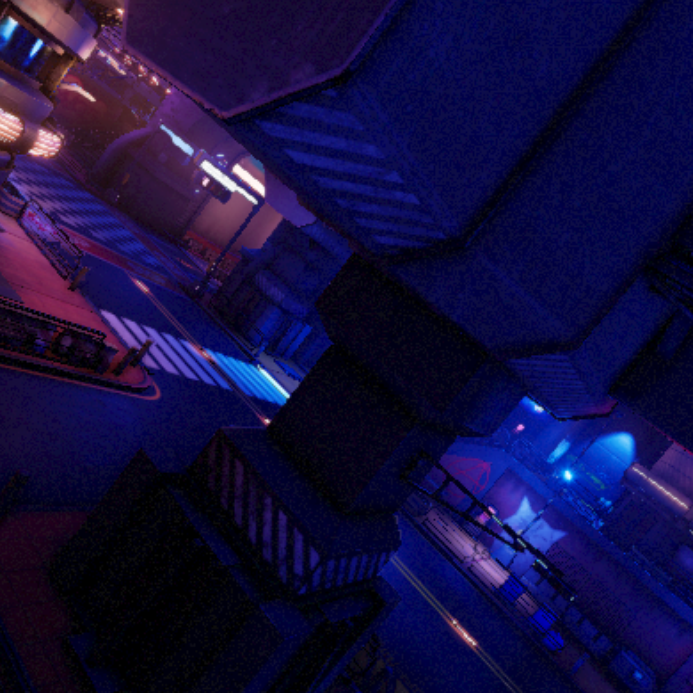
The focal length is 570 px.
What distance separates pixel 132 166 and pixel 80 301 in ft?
87.8

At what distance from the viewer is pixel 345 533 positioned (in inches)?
342

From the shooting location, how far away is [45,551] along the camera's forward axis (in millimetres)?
10198

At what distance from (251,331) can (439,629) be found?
21.5 metres

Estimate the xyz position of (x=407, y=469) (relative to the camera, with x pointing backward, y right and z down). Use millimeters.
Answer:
(-9288, 1053, 2084)

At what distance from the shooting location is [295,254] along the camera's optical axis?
35.7 m

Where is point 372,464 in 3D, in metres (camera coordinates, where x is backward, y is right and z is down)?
(-8.73, 0.43, 1.86)

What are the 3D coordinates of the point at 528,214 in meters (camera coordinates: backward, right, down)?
(-6.65, 2.17, -1.54)

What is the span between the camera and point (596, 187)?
6.66 m

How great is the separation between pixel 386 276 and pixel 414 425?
2315 mm

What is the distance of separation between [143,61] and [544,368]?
20.3 ft

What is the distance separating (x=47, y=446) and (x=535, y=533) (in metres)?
24.0

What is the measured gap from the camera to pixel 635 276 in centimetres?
691

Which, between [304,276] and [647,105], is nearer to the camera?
[647,105]

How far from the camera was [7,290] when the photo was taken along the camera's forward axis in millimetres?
18923

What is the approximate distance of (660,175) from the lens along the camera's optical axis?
6.71 metres

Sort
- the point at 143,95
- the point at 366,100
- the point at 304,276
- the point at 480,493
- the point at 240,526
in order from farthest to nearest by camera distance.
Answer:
1. the point at 143,95
2. the point at 304,276
3. the point at 480,493
4. the point at 240,526
5. the point at 366,100

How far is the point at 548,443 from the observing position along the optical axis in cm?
4080

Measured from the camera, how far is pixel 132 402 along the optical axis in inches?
712

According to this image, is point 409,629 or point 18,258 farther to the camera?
point 18,258

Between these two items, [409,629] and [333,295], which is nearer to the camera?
[333,295]

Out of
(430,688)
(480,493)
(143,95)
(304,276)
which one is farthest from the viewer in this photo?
(143,95)

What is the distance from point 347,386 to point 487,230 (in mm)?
3734
